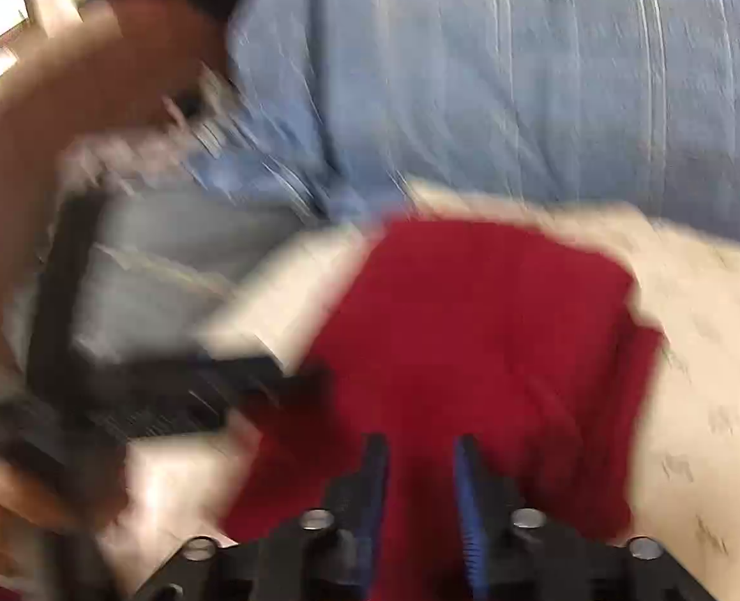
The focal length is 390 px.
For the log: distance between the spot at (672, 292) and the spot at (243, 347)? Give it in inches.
approx 14.6 inches
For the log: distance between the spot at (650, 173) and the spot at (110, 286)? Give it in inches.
approx 23.1 inches
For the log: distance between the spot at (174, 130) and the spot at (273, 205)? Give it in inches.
approx 10.6 inches
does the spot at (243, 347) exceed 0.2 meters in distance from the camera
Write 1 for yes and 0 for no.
1
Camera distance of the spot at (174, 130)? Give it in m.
Close to 0.567 meters.
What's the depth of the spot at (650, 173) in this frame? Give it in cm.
I'd estimate 28.2 centimeters.
